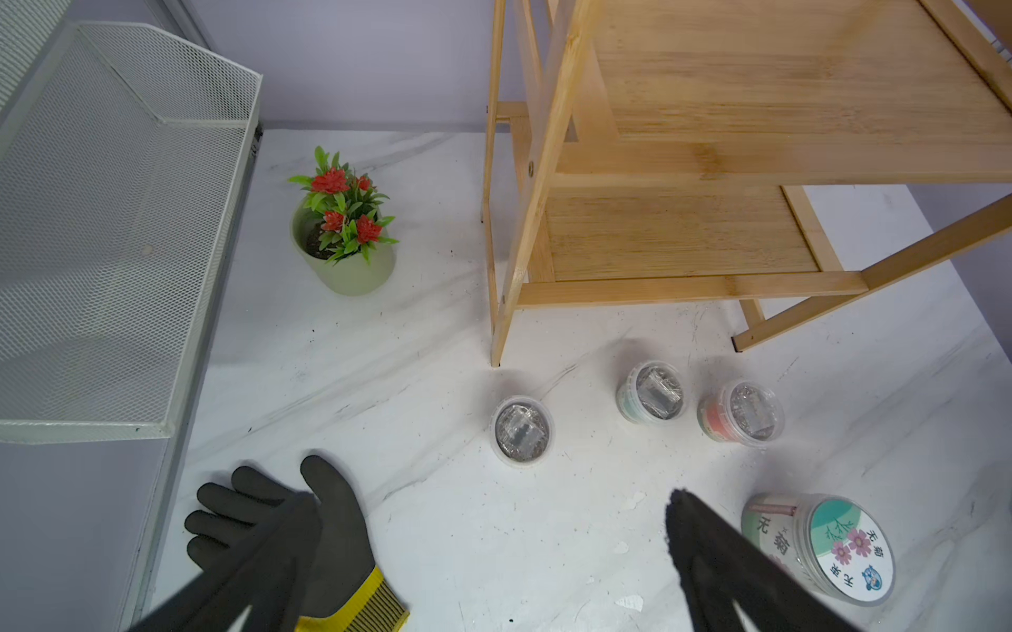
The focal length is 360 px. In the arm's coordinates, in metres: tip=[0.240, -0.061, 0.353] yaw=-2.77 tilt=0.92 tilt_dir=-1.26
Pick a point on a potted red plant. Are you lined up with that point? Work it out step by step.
Potted red plant: pixel (339, 225)
Where the gripper would land if lowered vertically: (473, 499)
Error right in the image ≈ -0.152 m
Error up in the image ≈ 0.249 m
Image right, in the arm's axes = (cos(yaw), sin(yaw)) = (cos(-2.77), sin(-2.77)) = (-0.932, -0.363)
Image up, in the arm's axes = (-sin(yaw), cos(yaw)) = (0.363, -0.932)
Move = error right * image right + error up * image up = -0.152 * (-0.932, -0.363) + 0.249 * (0.363, -0.932) = (0.232, -0.177) m
Goal = tip + move = (0.240, -0.061) + (0.232, -0.177) = (0.472, -0.238) m
Length of the move = sqrt(0.232^2 + (-0.177)^2) = 0.292 m
Lined up (within 0.02 m)? 0.292 >= 0.02, so no
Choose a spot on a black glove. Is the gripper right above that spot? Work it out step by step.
Black glove: pixel (349, 595)
Where the gripper would land if lowered vertically: (473, 499)
Error right in the image ≈ -0.119 m
Error up in the image ≈ -0.079 m
Image right, in the arm's axes = (cos(yaw), sin(yaw)) = (cos(-2.77), sin(-2.77)) = (-0.932, -0.363)
Image up, in the arm's axes = (-sin(yaw), cos(yaw)) = (0.363, -0.932)
Move = error right * image right + error up * image up = -0.119 * (-0.932, -0.363) + (-0.079) * (0.363, -0.932) = (0.082, 0.117) m
Goal = tip + move = (0.240, -0.061) + (0.082, 0.117) = (0.322, 0.056) m
Length of the move = sqrt(0.082^2 + 0.117^2) = 0.143 m
Lined up (within 0.02 m)? 0.143 >= 0.02, so no
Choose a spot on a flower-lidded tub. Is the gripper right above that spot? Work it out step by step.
Flower-lidded tub: pixel (817, 534)
Where the gripper would land if lowered vertically: (473, 499)
Error right in the image ≈ 0.321 m
Error up in the image ≈ -0.028 m
Image right, in the arm's axes = (cos(yaw), sin(yaw)) = (cos(-2.77), sin(-2.77)) = (-0.932, -0.363)
Image up, in the arm's axes = (-sin(yaw), cos(yaw)) = (0.363, -0.932)
Move = error right * image right + error up * image up = 0.321 * (-0.932, -0.363) + (-0.028) * (0.363, -0.932) = (-0.309, -0.090) m
Goal = tip + move = (0.240, -0.061) + (-0.309, -0.090) = (-0.069, -0.151) m
Length of the move = sqrt((-0.309)^2 + (-0.090)^2) = 0.322 m
Lined up (within 0.02 m)? 0.322 >= 0.02, so no
